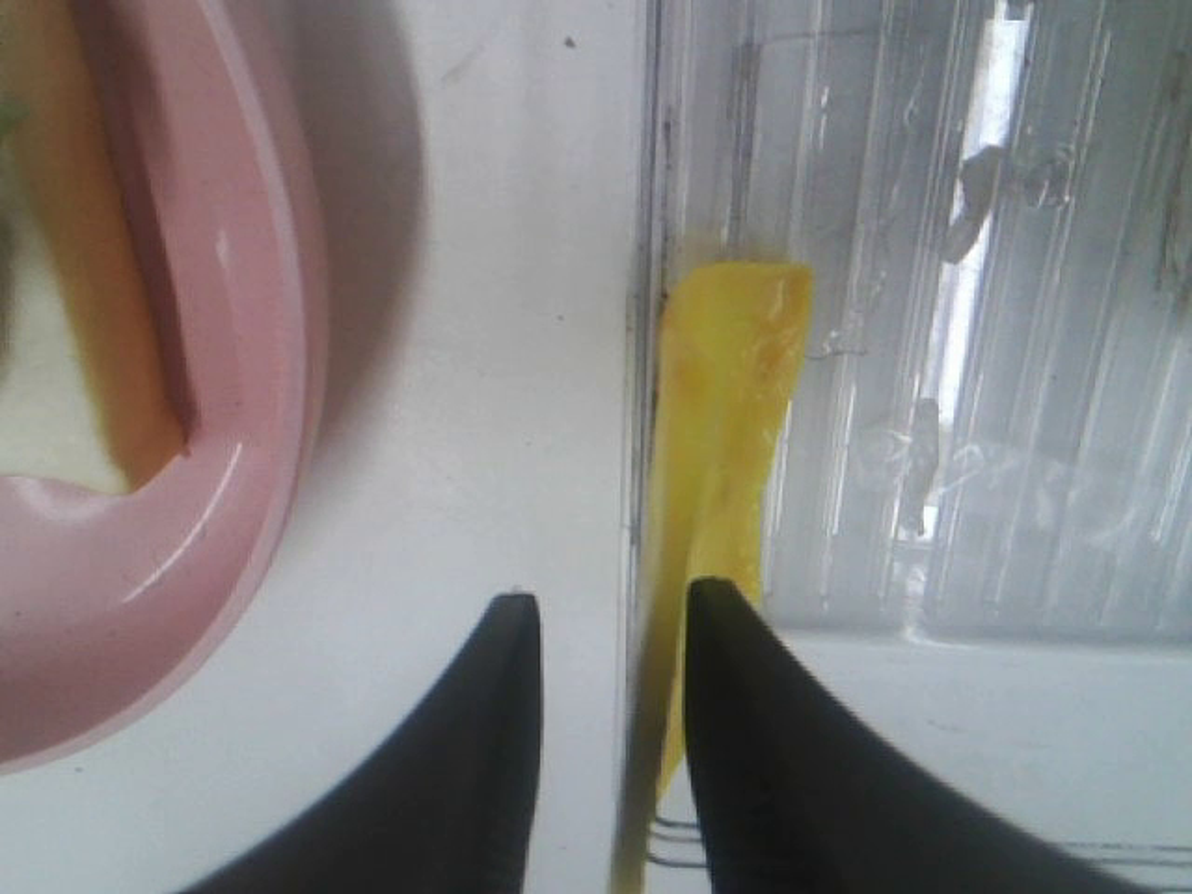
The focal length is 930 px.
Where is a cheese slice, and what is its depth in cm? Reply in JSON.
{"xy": [88, 419], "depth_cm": 15.3}
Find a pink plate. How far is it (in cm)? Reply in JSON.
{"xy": [121, 591], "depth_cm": 18.7}
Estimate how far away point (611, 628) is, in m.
0.204
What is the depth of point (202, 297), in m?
0.167
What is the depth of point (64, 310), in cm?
14.5
